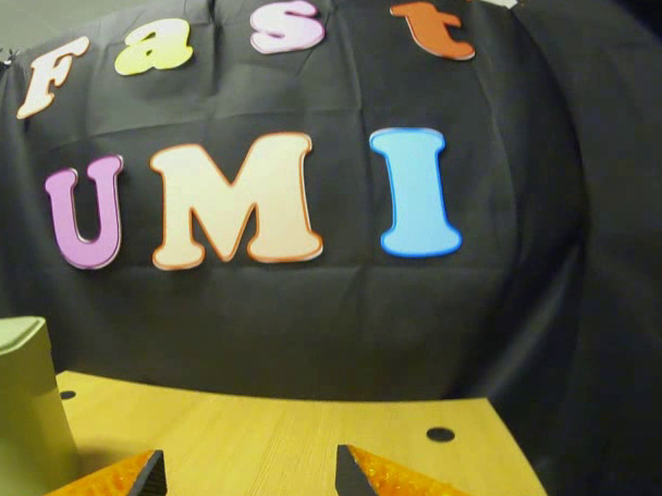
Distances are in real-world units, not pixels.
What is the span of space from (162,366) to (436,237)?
0.713 metres

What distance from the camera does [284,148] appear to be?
0.714 m

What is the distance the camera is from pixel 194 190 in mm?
715

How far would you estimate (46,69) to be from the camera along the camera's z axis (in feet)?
2.306

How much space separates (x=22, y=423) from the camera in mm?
231

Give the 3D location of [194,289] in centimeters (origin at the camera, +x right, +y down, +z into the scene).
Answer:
(-29.9, 10.2, 71.7)

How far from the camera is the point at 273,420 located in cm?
62.5

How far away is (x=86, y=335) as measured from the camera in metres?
0.717

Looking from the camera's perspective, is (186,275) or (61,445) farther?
(186,275)

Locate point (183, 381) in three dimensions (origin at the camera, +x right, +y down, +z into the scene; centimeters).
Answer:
(-35.0, 36.5, 72.7)

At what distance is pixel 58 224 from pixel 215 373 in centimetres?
60.5

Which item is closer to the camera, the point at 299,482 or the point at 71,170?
the point at 299,482

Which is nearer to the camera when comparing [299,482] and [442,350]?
[299,482]

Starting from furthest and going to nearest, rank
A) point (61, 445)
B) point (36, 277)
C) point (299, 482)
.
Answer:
point (36, 277), point (299, 482), point (61, 445)

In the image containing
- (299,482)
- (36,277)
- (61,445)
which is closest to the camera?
(61,445)

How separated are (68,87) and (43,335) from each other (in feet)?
2.836

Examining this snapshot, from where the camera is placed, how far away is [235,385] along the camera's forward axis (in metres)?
0.725

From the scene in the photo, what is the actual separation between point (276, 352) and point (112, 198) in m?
0.565

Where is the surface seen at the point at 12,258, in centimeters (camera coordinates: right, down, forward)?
(-90.2, -0.9, 69.2)

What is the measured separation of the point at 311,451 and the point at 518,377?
20.90 inches

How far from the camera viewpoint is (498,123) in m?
0.706

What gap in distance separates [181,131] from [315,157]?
1.038ft

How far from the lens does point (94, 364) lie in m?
0.721
